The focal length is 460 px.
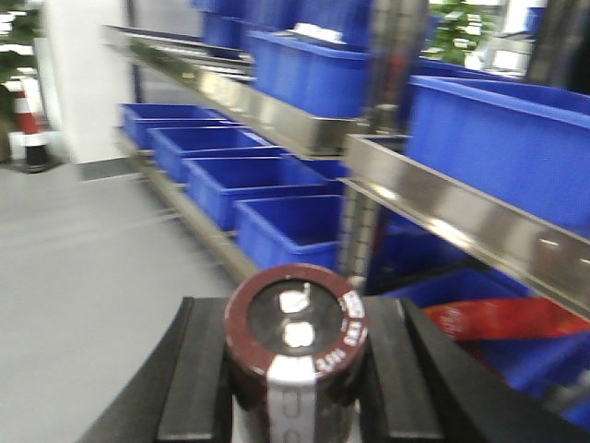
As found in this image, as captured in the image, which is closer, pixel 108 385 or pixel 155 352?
pixel 155 352

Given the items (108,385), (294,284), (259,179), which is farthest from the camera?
(259,179)

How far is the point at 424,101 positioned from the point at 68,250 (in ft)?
5.710

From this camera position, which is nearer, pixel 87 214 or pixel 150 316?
pixel 150 316

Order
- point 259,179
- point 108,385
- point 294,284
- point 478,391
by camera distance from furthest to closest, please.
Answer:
point 259,179 → point 108,385 → point 294,284 → point 478,391

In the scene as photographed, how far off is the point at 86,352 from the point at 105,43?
1474mm

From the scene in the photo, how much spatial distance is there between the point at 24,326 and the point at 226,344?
1808 millimetres

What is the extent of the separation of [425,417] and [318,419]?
0.081 ft

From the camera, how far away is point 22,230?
2133 mm

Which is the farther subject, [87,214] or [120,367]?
[87,214]

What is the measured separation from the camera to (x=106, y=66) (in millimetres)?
2295

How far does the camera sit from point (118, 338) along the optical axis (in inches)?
61.90

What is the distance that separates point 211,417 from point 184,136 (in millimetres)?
2006

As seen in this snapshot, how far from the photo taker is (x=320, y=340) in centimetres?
9.6

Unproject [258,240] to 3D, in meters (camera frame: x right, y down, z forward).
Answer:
(-0.109, 0.101, 1.358)

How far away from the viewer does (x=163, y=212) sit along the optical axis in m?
2.351

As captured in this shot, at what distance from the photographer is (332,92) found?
3.423 ft

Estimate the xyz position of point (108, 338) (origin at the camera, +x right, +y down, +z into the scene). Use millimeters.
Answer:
(-637, 450, 1570)

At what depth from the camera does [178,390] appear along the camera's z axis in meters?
0.083

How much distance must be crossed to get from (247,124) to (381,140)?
16.35 inches

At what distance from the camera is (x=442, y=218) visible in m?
0.798

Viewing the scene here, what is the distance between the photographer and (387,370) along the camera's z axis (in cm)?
9.2

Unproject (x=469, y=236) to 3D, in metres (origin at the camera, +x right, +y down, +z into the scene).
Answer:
(0.292, 0.051, 0.769)
